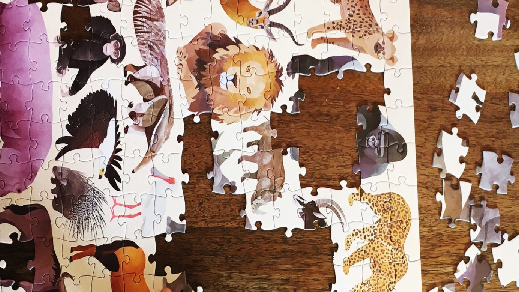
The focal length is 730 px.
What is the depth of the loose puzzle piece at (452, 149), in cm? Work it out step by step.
Edge pixels: (453, 127), (444, 176)
Real span ≈ 6.2 cm
Span in pixels = √((453 - 444)² + (176 - 127)²) = 50 px
Depth = focal length · real span / span in pixels = 730 · 6.2 / 50 = 90.5 cm
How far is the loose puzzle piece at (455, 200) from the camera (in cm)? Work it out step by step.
Edge pixels: (450, 178), (451, 227)
Real span ≈ 6.1 cm
Span in pixels = √((451 - 450)² + (227 - 178)²) = 49 px
Depth = focal length · real span / span in pixels = 730 · 6.1 / 49 = 90.9 cm
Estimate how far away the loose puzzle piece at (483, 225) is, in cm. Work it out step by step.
Edge pixels: (481, 200), (486, 248)
Real span ≈ 5.9 cm
Span in pixels = √((486 - 481)² + (248 - 200)²) = 48 px
Depth = focal length · real span / span in pixels = 730 · 5.9 / 48 = 89.7 cm
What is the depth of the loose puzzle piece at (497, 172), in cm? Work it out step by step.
Edge pixels: (489, 150), (489, 190)
Real span ≈ 4.9 cm
Span in pixels = 190 - 150 = 40 px
Depth = focal length · real span / span in pixels = 730 · 4.9 / 40 = 89.4 cm
